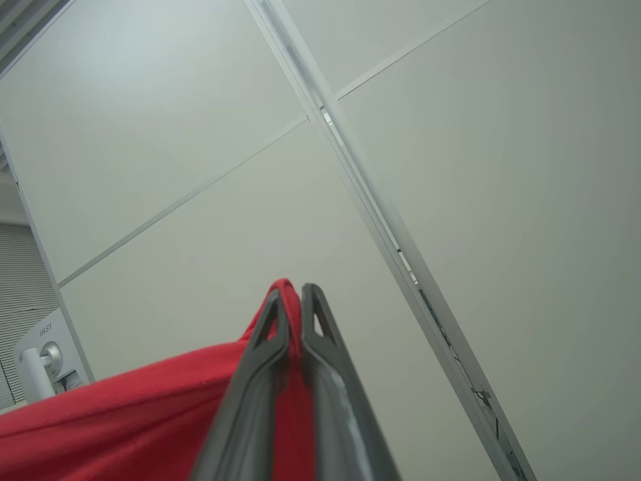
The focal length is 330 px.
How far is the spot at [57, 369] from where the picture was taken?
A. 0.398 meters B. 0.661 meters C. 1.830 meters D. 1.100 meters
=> D.
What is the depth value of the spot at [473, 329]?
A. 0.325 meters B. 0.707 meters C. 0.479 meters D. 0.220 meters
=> B.
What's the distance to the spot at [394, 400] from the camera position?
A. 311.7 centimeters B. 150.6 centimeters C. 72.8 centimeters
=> C.
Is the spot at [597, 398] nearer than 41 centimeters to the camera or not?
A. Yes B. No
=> B.
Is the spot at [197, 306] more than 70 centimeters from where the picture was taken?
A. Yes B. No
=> A.
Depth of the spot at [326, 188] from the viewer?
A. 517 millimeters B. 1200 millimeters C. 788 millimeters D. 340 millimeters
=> C.
